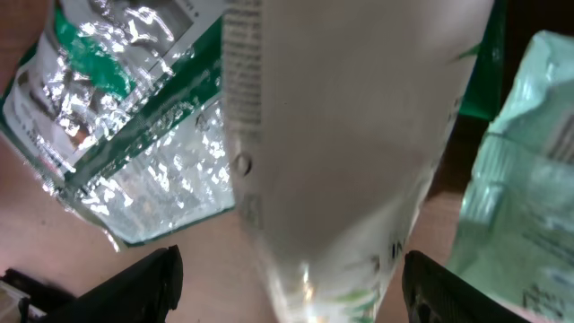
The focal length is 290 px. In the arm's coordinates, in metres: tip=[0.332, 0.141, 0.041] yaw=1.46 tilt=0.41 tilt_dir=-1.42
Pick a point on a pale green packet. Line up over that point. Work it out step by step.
Pale green packet: at (513, 249)
Where the gripper would land: (318, 201)
Offset right in the image ≈ 0.063 m
Offset up in the image ≈ 0.013 m, after correcting for the viewing angle (in raw pixels, the point is below the landing spot)
Image right, in the arm's axes = (cos(yaw), sin(yaw)) = (cos(1.46), sin(1.46)) = (0.111, 0.994)
Image up, in the arm's axes = (-sin(yaw), cos(yaw)) = (-0.994, 0.111)
Move = offset right · image right + offset up · image up = 0.063 · (0.111, 0.994) + 0.013 · (-0.994, 0.111) = (-0.006, 0.064) m
Target = tip + move = (0.332, 0.141) + (-0.006, 0.064) = (0.326, 0.205) m
Distance to move = √((-0.006)² + 0.064²) = 0.064 m
Lined up already (within 0.02 m)? 0.064 ≥ 0.02, so no
